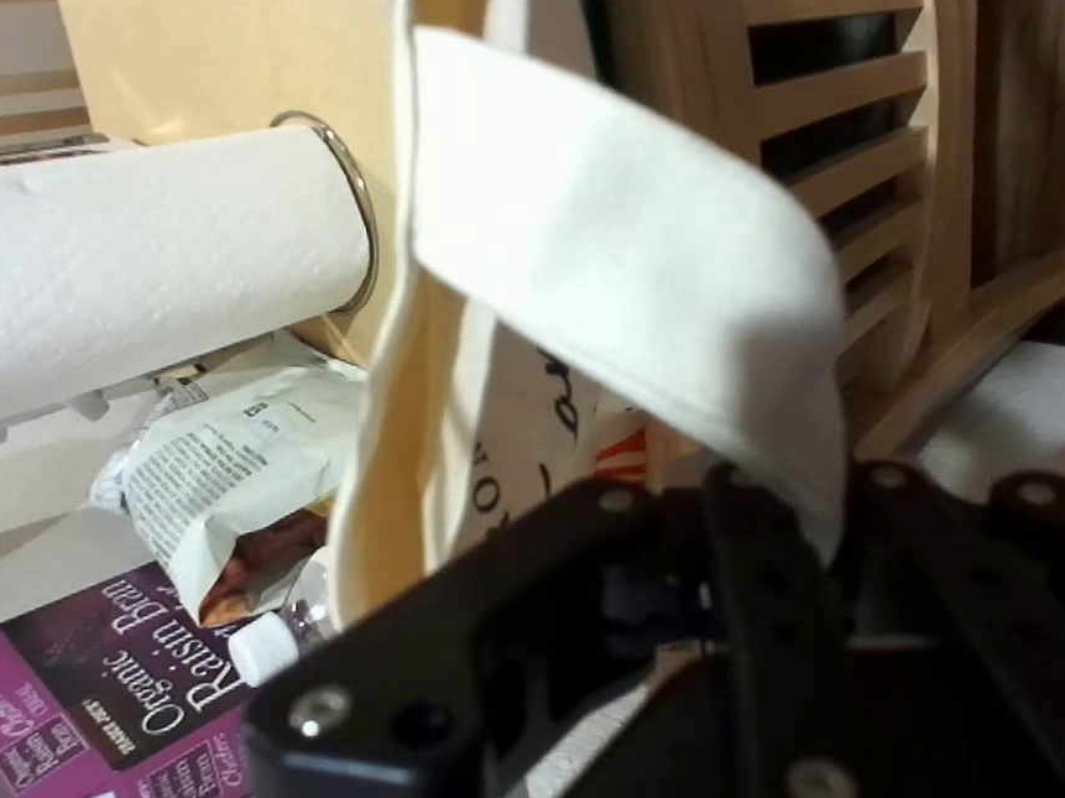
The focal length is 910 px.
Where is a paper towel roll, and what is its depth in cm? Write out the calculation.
Position in the image: (27, 282)
Endpoints: (64, 159), (123, 379)
Size in the image = sqrt((123 - 64)^2 + (379 - 159)^2) = 228 px
Real size: about 13.2 cm
Distance from the camera = focal length * real size / size in the image = 910 * 13.2 / 228 = 52.7 cm
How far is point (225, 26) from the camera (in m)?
0.68
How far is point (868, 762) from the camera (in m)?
0.07
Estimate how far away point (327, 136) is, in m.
0.63
